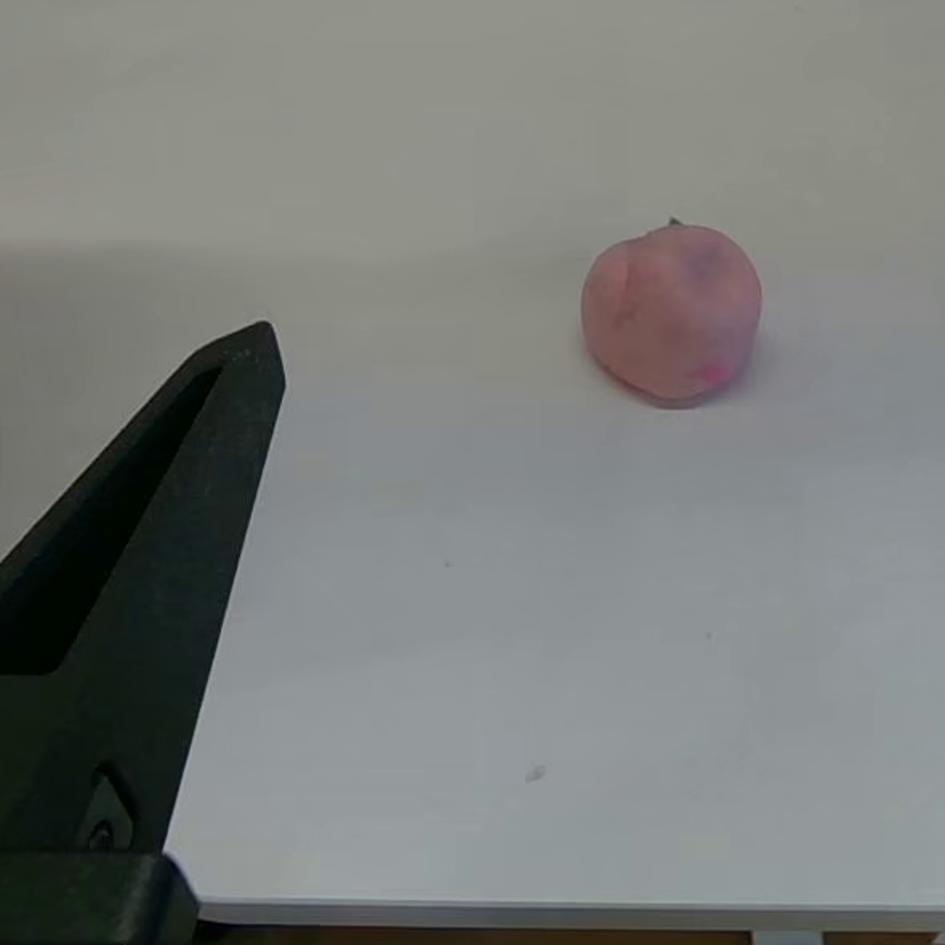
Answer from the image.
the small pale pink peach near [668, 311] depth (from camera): 14.3 inches.
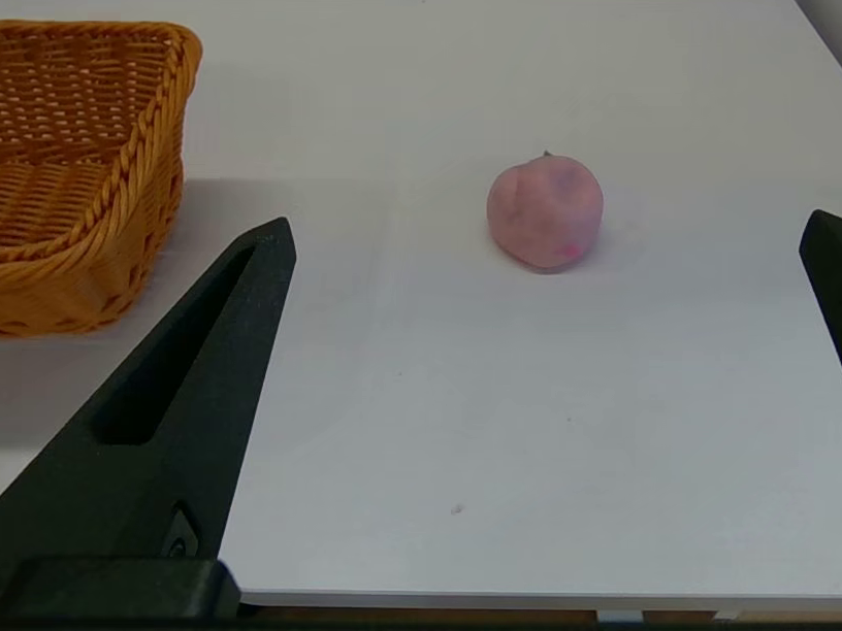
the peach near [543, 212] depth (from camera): 14.4 inches.
